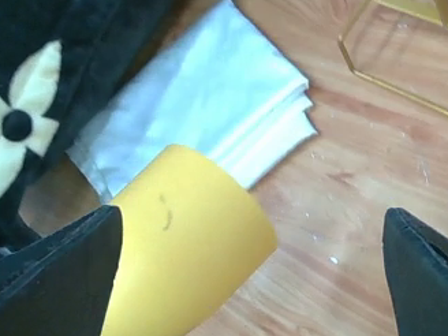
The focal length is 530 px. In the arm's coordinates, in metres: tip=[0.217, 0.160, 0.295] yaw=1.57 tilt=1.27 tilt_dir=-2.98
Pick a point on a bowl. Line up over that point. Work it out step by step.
Bowl: at (182, 252)
Going straight down, the gripper lands at: (439, 305)
Offset right in the image ≈ -0.072 m
Offset up in the image ≈ 0.008 m
Image right, in the arm's axes = (cos(yaw), sin(yaw)) = (cos(1.57), sin(1.57)) = (0.001, 1.000)
Image up, in the arm's axes = (-sin(yaw), cos(yaw)) = (-1.000, 0.001)
Move = offset right × image right + offset up × image up = -0.072 × (0.001, 1.000) + 0.008 × (-1.000, 0.001) = (-0.008, -0.072) m
Goal = tip + move = (0.217, 0.160) + (-0.008, -0.072) = (0.209, 0.088) m
Distance to move = √((-0.008)² + (-0.072)²) = 0.072 m
Lined up already (within 0.02 m)? 0.072 ≥ 0.02, so no
